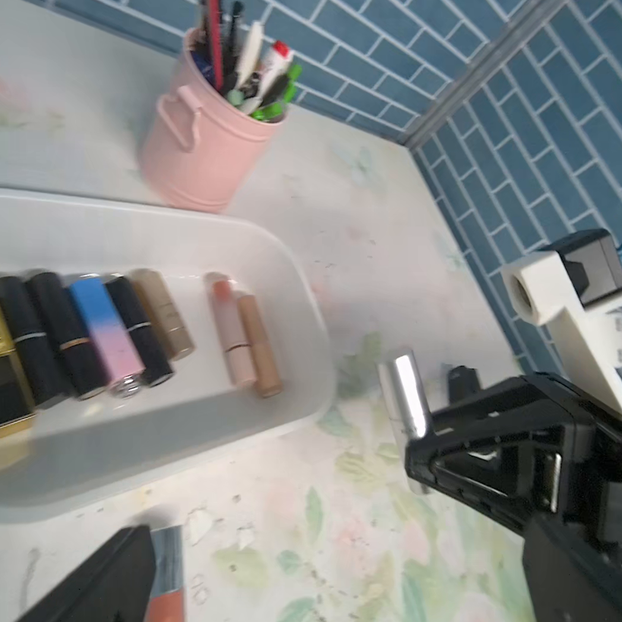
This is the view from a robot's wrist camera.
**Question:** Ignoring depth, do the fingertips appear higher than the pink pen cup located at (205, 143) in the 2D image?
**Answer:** no

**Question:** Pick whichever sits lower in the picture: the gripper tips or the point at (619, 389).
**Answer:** the gripper tips

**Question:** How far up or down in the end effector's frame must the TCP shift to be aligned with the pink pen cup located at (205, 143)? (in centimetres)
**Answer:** up by 5.0 centimetres

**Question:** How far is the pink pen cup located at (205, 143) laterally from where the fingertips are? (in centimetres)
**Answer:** left by 10.7 centimetres

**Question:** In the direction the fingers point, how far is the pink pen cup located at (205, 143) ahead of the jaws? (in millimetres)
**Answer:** 281 millimetres

